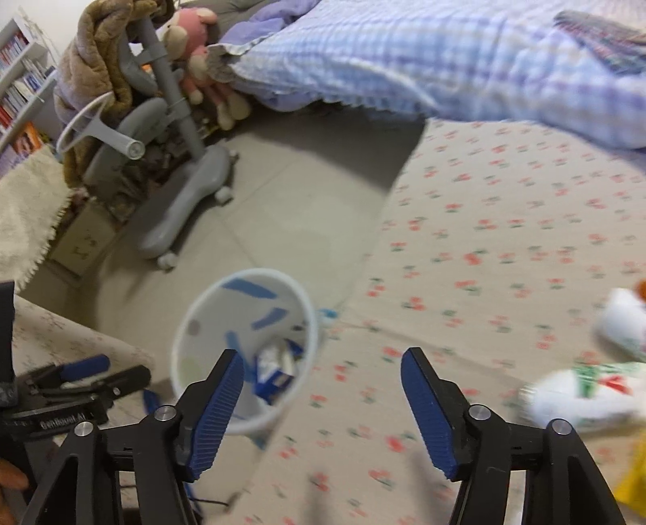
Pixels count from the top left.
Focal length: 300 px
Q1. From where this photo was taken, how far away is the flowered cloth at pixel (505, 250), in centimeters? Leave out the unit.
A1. 21.9

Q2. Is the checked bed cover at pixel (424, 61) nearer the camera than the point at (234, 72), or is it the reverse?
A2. checked bed cover at pixel (424, 61)

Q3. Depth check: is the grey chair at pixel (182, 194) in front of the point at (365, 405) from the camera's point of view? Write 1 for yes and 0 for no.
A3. 0

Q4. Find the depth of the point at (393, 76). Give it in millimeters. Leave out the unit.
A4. 469

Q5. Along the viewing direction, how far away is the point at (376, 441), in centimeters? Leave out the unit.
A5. 18.3

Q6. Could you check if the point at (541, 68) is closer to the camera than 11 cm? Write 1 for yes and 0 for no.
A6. 0

